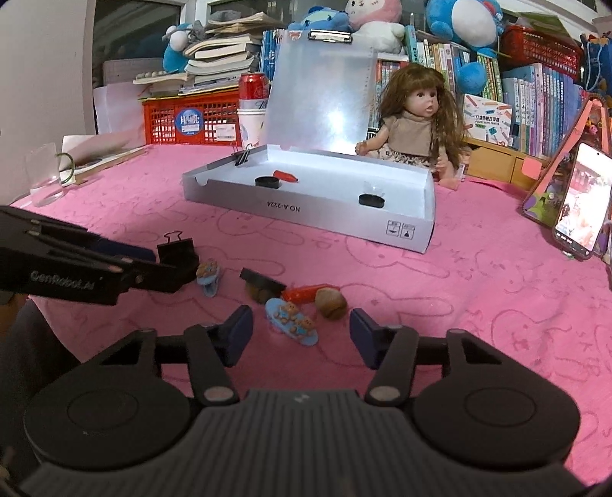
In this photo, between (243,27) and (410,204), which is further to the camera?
(243,27)

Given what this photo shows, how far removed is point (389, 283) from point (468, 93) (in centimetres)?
52.7

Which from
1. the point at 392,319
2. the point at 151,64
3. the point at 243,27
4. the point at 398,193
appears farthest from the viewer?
the point at 151,64

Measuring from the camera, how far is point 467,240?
0.295m

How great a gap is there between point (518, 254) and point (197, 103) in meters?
0.771

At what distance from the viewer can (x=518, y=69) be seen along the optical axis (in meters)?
0.442

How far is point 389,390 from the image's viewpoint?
2.26 inches

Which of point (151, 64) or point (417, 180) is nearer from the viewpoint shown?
point (417, 180)

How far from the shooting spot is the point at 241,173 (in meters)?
0.441

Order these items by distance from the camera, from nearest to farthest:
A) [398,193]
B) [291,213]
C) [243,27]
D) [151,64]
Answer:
1. [291,213]
2. [398,193]
3. [243,27]
4. [151,64]

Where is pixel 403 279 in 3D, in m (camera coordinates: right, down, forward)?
(0.085, 0.030, 0.229)

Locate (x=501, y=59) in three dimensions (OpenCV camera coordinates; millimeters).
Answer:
(505, -466, 476)

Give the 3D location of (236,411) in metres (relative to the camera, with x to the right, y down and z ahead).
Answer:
(-0.013, 0.034, 0.050)

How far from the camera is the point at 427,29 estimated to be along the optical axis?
0.510 meters

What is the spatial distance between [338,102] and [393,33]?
25.3 centimetres

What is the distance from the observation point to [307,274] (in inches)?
9.07

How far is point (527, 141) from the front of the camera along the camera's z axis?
1.524ft

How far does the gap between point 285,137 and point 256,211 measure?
0.325 metres

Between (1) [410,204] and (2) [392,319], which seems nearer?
(2) [392,319]

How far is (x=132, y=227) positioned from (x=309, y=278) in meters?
0.216

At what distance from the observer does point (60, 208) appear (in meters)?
0.339

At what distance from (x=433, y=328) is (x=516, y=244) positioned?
22.6 cm

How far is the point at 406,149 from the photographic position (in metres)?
0.511
